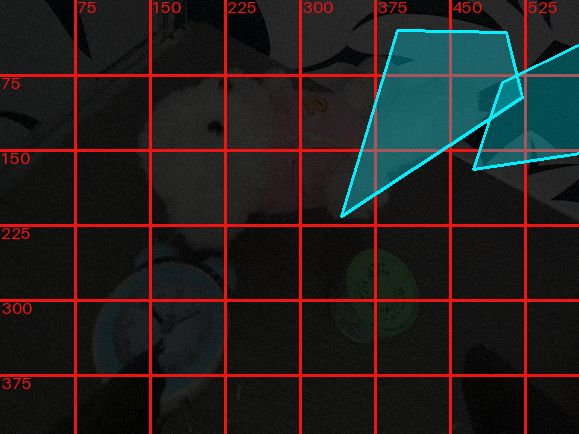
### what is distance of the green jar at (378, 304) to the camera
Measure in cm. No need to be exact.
Along the camera's viewing axis, the green jar at (378, 304) is 27 cm out.

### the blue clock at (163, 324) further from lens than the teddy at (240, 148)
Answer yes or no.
No.

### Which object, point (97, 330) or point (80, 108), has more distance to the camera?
Comparing point (80, 108) and point (97, 330), the more distant object is point (80, 108).

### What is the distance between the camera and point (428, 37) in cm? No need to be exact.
The camera's distance to point (428, 37) comes out to 40 cm.

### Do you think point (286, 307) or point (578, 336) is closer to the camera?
The nearer to the camera, of point (286, 307) and point (578, 336), is point (286, 307).

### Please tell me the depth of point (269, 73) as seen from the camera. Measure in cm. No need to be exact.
The distance from the camera to point (269, 73) is 37 cm.

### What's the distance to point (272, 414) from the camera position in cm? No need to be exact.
The distance between the lens and point (272, 414) is 26 cm.

